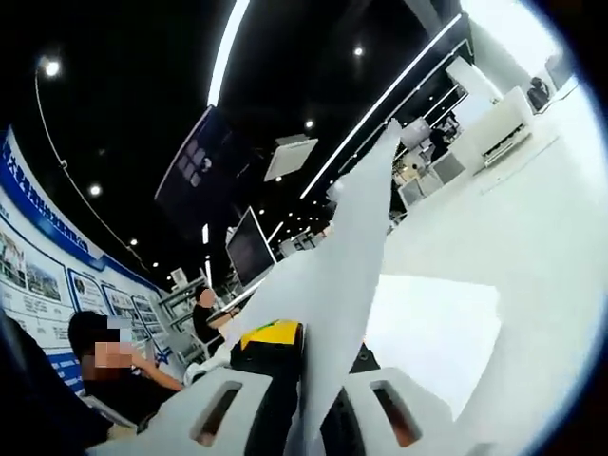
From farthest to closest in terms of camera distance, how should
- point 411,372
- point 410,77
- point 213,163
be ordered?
point 410,77, point 213,163, point 411,372

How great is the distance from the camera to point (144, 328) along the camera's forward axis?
2.06m

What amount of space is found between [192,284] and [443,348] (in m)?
4.79

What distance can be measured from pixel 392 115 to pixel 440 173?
12.097 feet

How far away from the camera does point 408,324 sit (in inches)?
7.06

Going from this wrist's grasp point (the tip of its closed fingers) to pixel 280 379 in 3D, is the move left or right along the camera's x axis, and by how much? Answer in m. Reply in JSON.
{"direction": "left", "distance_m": 0.020}

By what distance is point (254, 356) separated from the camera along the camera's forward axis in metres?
0.07

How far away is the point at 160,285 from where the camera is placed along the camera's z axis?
4.44m

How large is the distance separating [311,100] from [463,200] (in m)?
3.06

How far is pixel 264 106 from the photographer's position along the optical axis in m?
2.37

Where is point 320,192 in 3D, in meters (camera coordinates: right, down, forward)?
(0.436, -1.050, 5.381)

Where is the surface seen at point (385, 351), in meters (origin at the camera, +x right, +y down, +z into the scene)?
(0.080, 0.120, 0.161)

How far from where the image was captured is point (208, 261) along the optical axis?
520.0 centimetres

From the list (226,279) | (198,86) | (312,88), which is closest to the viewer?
(198,86)

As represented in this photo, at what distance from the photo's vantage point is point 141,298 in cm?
261.1

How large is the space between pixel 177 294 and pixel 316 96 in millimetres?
4845

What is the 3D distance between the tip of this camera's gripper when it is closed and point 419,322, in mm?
121

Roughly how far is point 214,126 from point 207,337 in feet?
6.93

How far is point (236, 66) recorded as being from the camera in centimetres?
154.9

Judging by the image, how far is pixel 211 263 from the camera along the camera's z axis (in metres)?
5.23

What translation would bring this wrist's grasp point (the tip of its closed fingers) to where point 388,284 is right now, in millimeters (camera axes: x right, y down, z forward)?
(139, 41, 201)

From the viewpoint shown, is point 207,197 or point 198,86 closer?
point 207,197

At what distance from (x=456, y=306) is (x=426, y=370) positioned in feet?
0.25

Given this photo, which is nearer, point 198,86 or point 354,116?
point 198,86

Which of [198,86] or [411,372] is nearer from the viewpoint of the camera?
[411,372]

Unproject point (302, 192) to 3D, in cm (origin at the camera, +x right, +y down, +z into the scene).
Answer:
(-5.4, -103.6, 532.0)

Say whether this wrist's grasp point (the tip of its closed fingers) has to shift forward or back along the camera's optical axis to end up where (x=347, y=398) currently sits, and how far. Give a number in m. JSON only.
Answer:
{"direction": "back", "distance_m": 0.083}
